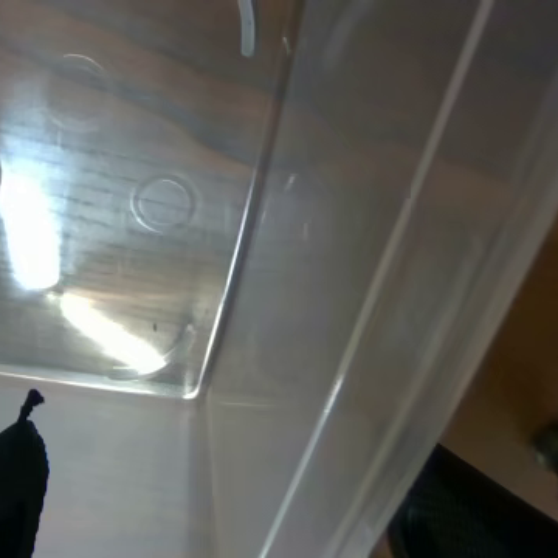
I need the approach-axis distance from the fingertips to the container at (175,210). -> The container at (175,210) is 0.079 meters ahead.
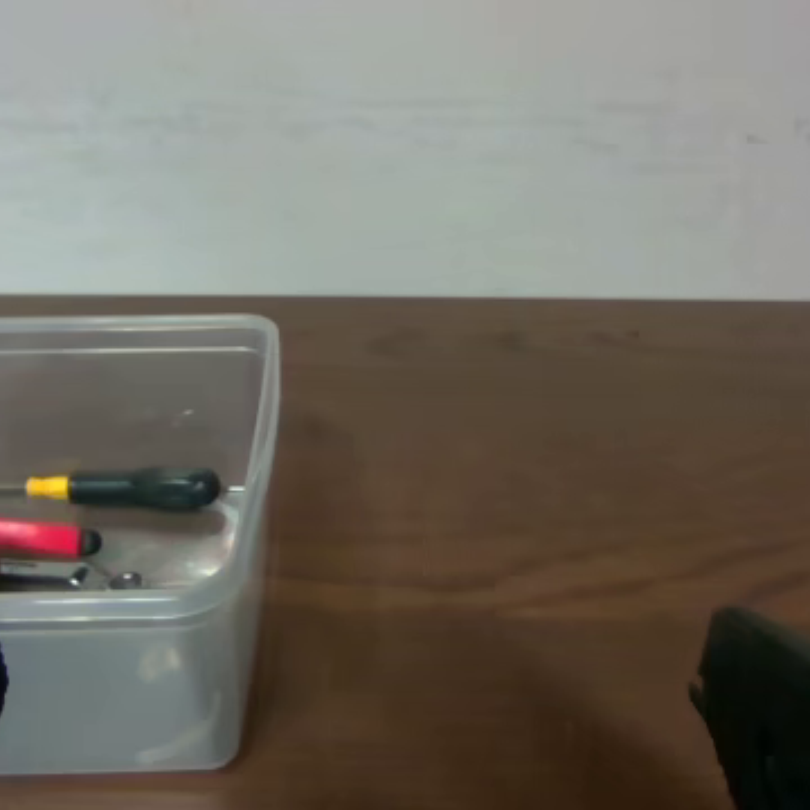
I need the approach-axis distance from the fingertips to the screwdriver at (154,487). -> The screwdriver at (154,487) is 0.247 meters ahead.
